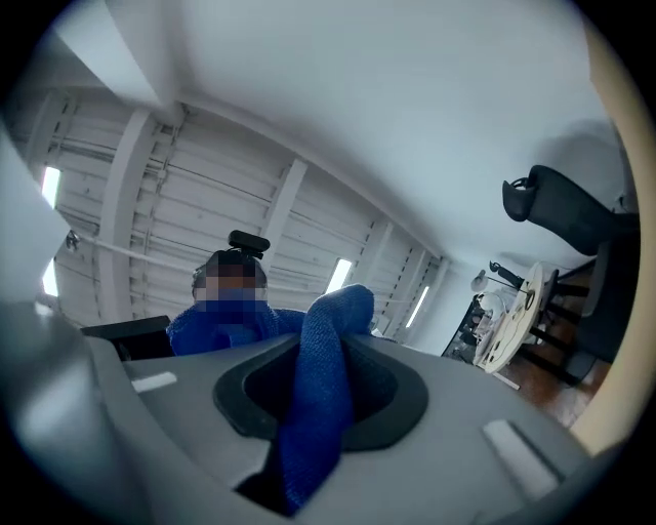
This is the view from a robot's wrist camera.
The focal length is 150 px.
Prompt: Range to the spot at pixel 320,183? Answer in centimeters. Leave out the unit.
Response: 183.3

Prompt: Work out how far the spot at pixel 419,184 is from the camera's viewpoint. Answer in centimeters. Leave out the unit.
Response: 119.5

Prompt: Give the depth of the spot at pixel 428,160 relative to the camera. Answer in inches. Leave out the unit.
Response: 33.4

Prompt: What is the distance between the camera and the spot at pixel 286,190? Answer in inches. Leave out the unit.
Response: 54.7

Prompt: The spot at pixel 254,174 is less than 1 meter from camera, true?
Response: no

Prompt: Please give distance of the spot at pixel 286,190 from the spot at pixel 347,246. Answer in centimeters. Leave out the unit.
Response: 132.8

